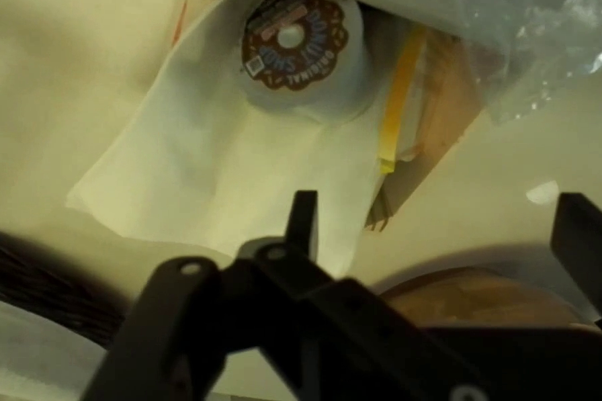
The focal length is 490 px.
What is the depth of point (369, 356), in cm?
7.9
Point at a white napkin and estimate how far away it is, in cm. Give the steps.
Location: (198, 174)
Endpoints: (152, 88), (378, 166)
Size in pixels = sqrt((378 - 152)^2 + (166 - 88)^2) = 239 px
Actual size ≈ 9.1 cm
Distance = focal length * actual size / size in pixels = 490 * 9.1 / 239 = 18.7 cm
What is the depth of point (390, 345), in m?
0.081
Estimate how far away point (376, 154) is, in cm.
20.1
